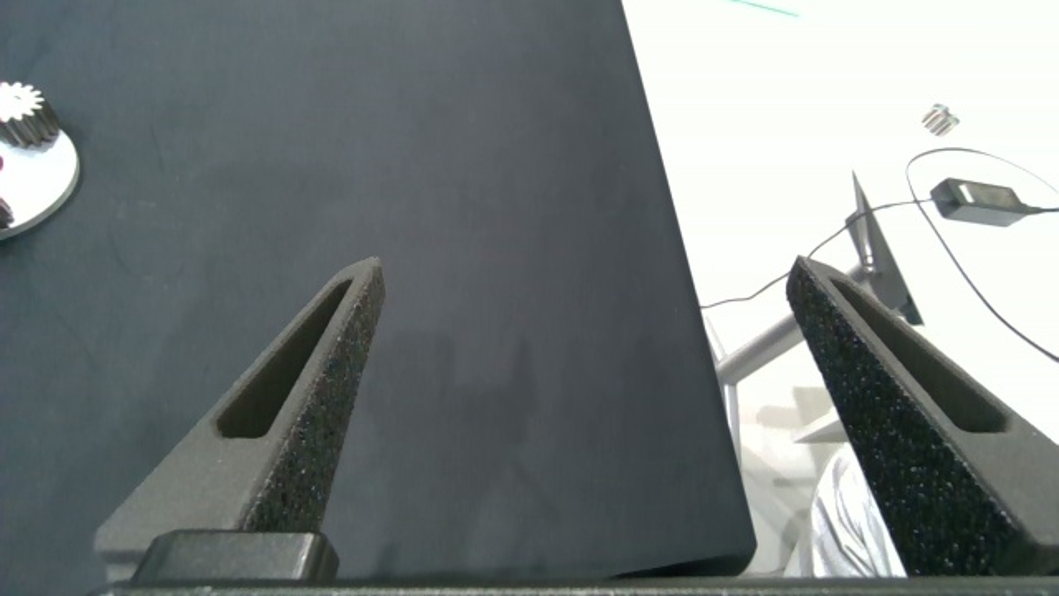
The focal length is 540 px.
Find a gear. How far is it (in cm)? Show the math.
Location: (27, 115)
Opposite edges: (29, 86), (29, 144)
Size in the image = 144 - 86 = 58 px
Physical size ≈ 4.4 cm
Distance from the camera = focal length * physical size / size in the image = 540 * 4.4 / 58 = 41.0 cm
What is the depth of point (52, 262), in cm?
38.5
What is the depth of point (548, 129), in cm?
56.9
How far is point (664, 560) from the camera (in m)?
0.391
